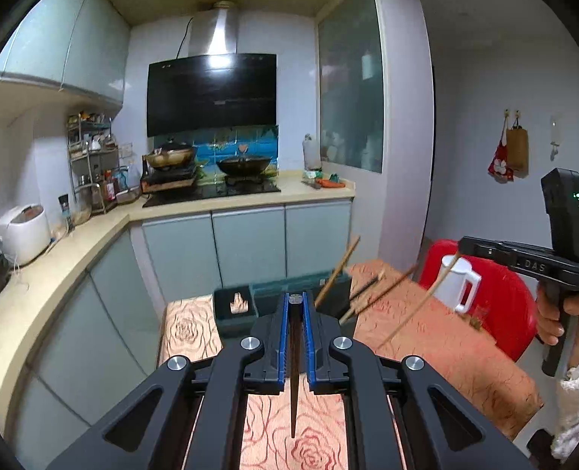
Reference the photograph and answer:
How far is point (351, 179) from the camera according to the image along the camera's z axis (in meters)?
1.244

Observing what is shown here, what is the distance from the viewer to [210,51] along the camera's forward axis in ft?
3.598

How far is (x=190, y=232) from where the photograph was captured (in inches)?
42.08

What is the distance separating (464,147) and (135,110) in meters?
2.719

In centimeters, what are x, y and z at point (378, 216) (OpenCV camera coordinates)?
(42.4, -9.2, 105.6)

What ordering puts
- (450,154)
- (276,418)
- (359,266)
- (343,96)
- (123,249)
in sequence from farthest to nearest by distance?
(450,154) > (343,96) > (123,249) > (359,266) > (276,418)

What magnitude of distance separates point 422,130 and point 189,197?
1.219m

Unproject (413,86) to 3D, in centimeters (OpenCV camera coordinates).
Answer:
(57.2, -69.8, 80.6)

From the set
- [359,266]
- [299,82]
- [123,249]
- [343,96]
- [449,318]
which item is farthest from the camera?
[299,82]

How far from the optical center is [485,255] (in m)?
0.170

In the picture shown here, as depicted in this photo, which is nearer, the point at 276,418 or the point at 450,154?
the point at 276,418

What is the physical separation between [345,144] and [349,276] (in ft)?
3.690

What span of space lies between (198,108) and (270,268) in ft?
3.541

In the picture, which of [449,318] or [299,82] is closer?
[449,318]

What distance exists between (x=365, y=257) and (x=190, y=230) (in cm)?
91.5

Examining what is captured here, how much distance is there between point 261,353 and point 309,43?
1.949 meters

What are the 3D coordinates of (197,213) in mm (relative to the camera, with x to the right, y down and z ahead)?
(-440, -107, 1054)

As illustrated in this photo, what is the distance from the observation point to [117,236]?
2.705 feet

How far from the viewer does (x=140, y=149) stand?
1291mm

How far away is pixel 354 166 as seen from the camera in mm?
1225

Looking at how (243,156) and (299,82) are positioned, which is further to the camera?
(299,82)

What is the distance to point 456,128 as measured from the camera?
5.320 ft

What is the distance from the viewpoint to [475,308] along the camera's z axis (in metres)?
0.666
